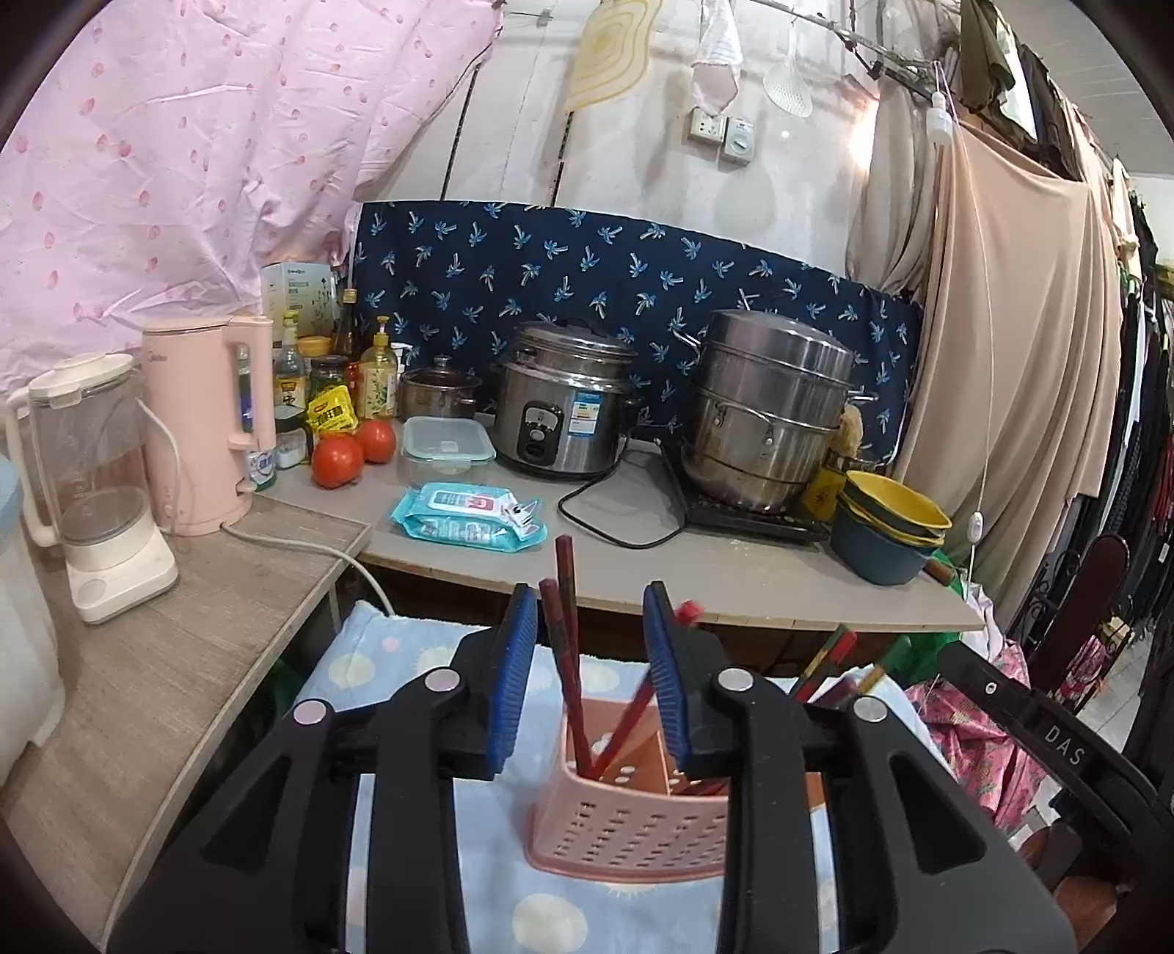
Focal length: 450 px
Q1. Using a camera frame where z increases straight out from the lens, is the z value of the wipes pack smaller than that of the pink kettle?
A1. No.

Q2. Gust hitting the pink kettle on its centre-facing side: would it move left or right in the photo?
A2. Left.

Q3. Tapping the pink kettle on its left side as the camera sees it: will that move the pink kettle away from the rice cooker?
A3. No.

